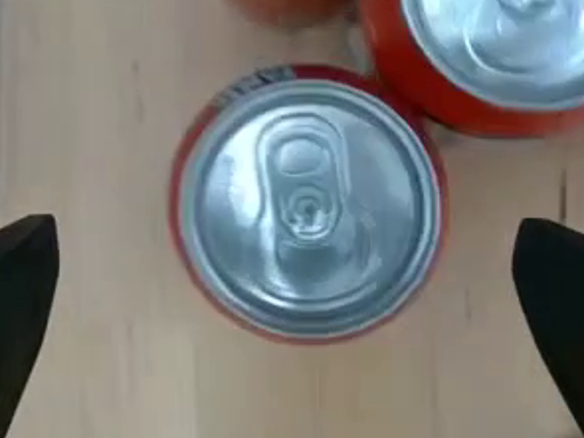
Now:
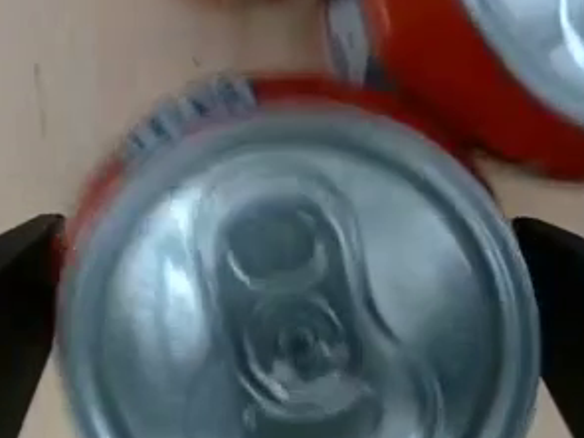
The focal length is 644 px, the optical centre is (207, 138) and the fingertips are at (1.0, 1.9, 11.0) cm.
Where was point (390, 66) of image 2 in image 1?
[376, 64]
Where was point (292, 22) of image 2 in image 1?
[324, 39]
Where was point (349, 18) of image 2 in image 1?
[357, 38]
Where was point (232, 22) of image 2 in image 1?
[284, 37]
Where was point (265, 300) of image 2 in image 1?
[294, 185]
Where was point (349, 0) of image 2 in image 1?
[357, 27]
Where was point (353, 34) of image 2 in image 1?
[359, 47]
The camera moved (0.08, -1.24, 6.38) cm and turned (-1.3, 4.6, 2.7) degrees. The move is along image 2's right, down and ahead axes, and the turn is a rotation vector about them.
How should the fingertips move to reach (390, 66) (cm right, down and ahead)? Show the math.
Same point in image 1: (376, 64)
Lens distortion: small
With the camera's turn undone = (376, 64) rotated by (1.3, -4.6, -2.7) degrees = (318, 44)
Shift in x = 318 - 390 = -72 px
Pixels from centre = 318 - 207 = 111 px
Depth = (focal length × move right - pixels from centre × move ahead) / shift = (644 × 0.08 - 111 × 6.38) / (-72) = (51.52 - 708.18) / (-72) = -656.66 / (-72) = 9.1 cm
Right of the camera = (x - centre x) × depth / focal length = (390 - 207) × 9.1 / 644 = 2.6 cm
Down from the camera = (y - centre y) × depth / focal length = (66 - 138) × 9.1 / 644 = -1.0 cm
Offset = (right, down, depth) - fingertips = (2.6, -1.0, 9.1) - (1.0, 1.9, 11.0) = (1.6, -2.9, -1.9) cm
Between the fingers? no
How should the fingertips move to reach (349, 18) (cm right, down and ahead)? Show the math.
Same point in image 1: (357, 38)
Lens distortion: small
With the camera's turn undone = (357, 38) rotated by (1.3, -4.6, -2.7) degrees = (299, 19)
Shift in x = 299 - 349 = -50 px
Pixels from centre = 299 - 207 = 92 px
Depth = (focal length × move right - pixels from centre × move ahead) / shift = (644 × 0.08 - 92 × 6.38) / (-50) = (51.52 - 586.96) / (-50) = -535.44 / (-50) = 10.7 cm
Right of the camera = (x - centre x) × depth / focal length = (349 - 207) × 10.7 / 644 = 2.4 cm
Down from the camera = (y - centre y) × depth / focal length = (18 - 138) × 10.7 / 644 = -2.0 cm
Offset = (right, down, depth) - fingertips = (2.4, -2.0, 10.7) - (1.0, 1.9, 11.0) = (1.4, -3.9, -0.3) cm
Between the fingers? no
